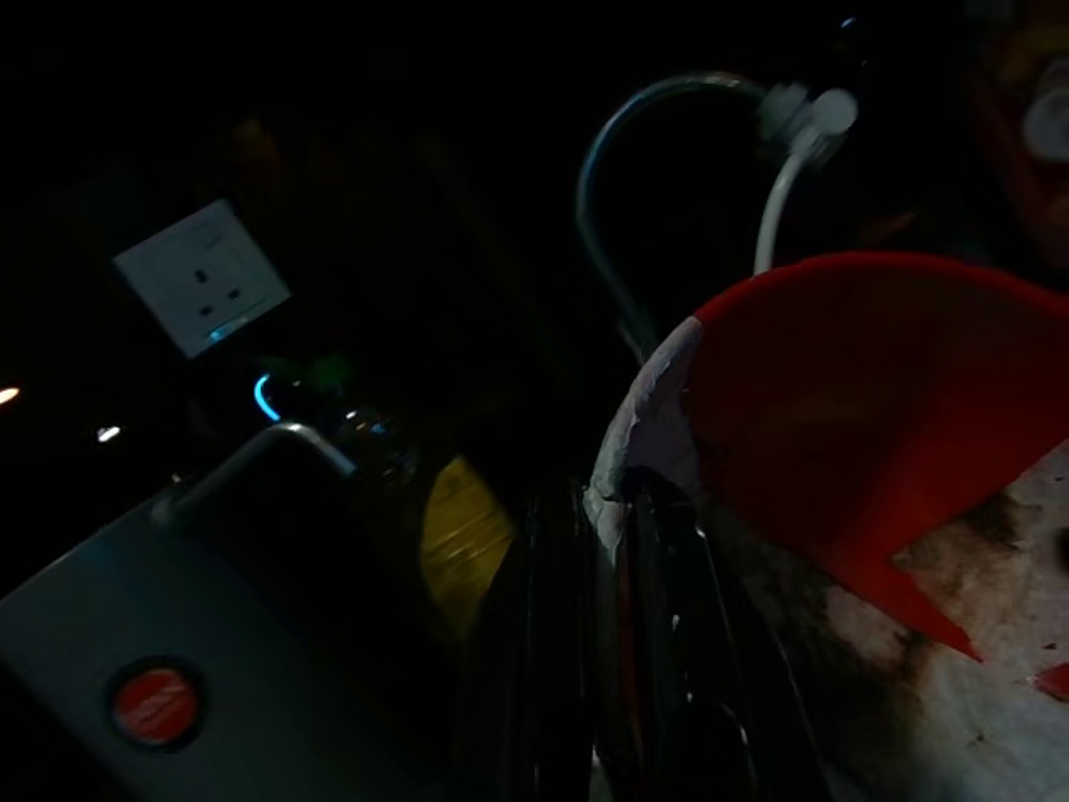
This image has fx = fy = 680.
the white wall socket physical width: 79 mm
